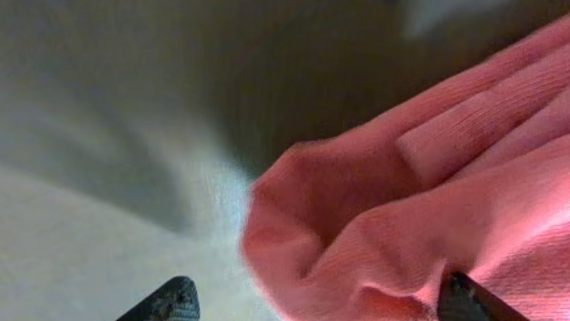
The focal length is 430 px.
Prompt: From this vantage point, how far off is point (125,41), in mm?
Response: 86 millimetres

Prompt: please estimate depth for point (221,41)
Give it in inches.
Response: 3 inches

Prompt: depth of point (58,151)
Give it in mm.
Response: 100 millimetres

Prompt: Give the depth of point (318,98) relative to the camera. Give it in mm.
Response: 89 millimetres

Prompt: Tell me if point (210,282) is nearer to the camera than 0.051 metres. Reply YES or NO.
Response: NO

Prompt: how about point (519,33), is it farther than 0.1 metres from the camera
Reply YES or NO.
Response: NO

